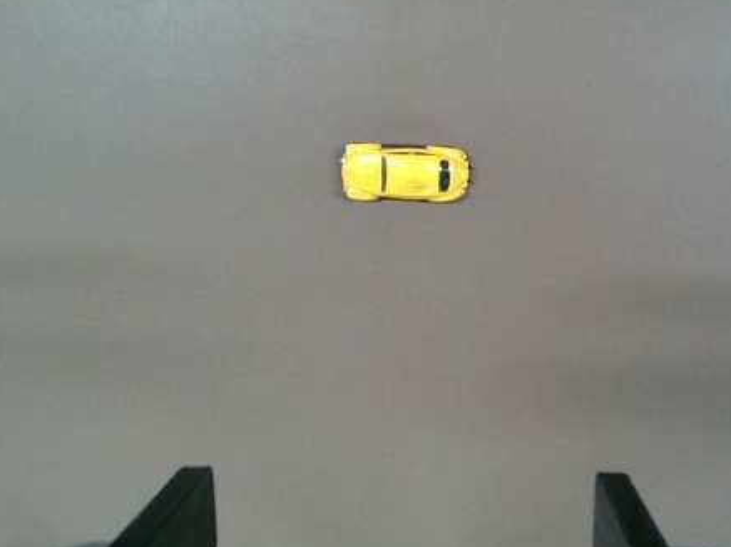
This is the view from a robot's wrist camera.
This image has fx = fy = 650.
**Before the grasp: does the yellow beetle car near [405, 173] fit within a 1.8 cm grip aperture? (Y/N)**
N

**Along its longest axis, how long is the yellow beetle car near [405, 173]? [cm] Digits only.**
10.8

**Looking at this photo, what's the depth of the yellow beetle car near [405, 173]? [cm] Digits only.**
52.2

